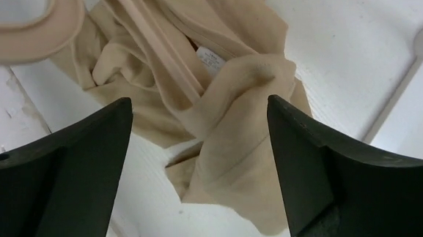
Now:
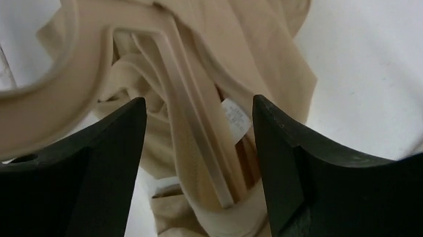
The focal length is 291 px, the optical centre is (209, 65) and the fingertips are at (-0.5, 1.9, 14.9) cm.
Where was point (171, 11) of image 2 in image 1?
out of view
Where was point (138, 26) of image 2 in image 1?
out of view
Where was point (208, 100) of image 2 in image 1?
[182, 49]
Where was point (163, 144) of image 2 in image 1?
[164, 115]
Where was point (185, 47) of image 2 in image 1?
[148, 5]
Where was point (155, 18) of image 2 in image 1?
out of view
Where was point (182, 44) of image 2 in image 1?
[143, 2]
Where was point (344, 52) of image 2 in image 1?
out of view
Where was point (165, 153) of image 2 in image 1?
[167, 123]
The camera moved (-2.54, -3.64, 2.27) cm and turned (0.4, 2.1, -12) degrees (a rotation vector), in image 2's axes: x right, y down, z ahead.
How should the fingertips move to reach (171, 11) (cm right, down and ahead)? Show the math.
Match in image 1: out of view, so can't triangulate
Estimated depth ≈ 14.7 cm
Right of the camera = (x - centre x) · depth / focal length = (171 - 209) · 14.7 / 291 = -1.9 cm
Down from the camera = (y - centre y) · depth / focal length = (11 - 65) · 14.7 / 291 = -2.7 cm
Offset = (right, down, depth) - fingertips = (-1.9, -2.7, 14.7) - (-0.5, 1.9, 14.9) = (-1.4, -4.6, -0.2) cm
Between the fingers? no
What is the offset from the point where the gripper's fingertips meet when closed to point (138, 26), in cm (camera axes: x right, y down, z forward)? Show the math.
Match in image 1: out of view, so can't triangulate
Estimated depth ≈ 12.9 cm
Right of the camera = (x - centre x) · depth / focal length = (138 - 209) · 12.9 / 291 = -3.1 cm
Down from the camera = (y - centre y) · depth / focal length = (26 - 65) · 12.9 / 291 = -1.7 cm
Offset = (right, down, depth) - fingertips = (-3.1, -1.7, 12.9) - (-0.5, 1.9, 14.9) = (-2.6, -3.6, -2.0) cm
Between the fingers? no
